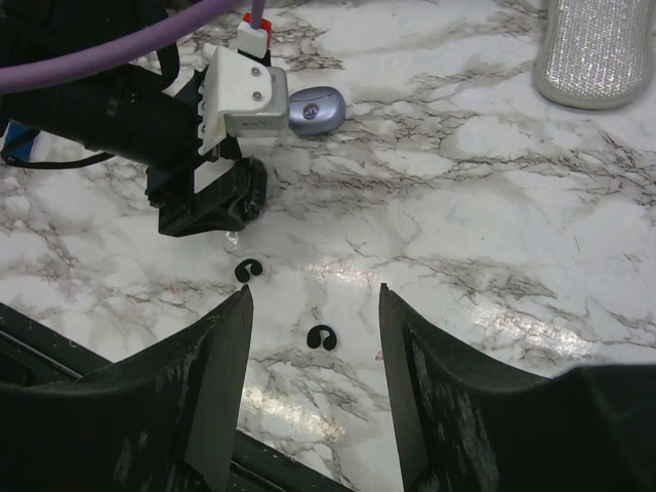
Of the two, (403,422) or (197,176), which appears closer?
(403,422)

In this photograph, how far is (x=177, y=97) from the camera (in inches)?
12.46

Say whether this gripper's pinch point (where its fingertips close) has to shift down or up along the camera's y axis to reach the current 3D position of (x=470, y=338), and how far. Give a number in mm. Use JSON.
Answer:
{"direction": "down", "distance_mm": 56}

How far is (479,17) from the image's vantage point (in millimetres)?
411

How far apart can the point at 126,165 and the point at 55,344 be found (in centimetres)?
21.3

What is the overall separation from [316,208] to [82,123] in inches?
8.21

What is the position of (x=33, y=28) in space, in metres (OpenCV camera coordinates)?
(-0.153, -0.113, 0.205)

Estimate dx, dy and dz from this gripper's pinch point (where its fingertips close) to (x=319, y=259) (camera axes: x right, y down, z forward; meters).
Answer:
(-0.005, -0.009, 0.235)

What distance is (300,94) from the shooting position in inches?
15.95

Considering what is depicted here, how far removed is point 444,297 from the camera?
349 millimetres

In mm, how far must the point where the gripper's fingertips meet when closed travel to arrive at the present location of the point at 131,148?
207

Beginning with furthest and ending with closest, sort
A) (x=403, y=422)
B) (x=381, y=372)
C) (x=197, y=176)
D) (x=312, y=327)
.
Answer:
(x=312, y=327)
(x=381, y=372)
(x=197, y=176)
(x=403, y=422)

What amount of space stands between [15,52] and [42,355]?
347 mm

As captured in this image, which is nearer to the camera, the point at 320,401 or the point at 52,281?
the point at 320,401

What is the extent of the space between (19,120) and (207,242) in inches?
7.87

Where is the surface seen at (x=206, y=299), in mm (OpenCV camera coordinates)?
(-124, 51, 401)

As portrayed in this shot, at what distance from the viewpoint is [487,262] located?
0.35 meters

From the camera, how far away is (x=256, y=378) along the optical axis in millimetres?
369

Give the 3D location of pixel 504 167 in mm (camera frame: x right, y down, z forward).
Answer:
(159, -73, 365)

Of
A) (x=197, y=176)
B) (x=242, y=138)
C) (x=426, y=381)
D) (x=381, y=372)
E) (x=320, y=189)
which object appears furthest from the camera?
(x=242, y=138)

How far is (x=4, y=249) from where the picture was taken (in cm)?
47.9

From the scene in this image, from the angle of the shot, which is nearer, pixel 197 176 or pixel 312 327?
pixel 197 176

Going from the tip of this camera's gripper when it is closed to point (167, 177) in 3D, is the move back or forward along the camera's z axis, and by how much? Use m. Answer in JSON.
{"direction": "forward", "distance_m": 0.158}

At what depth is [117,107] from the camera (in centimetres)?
25.9

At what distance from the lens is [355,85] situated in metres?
0.42

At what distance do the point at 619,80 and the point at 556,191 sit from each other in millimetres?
109

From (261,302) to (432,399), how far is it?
1.059ft
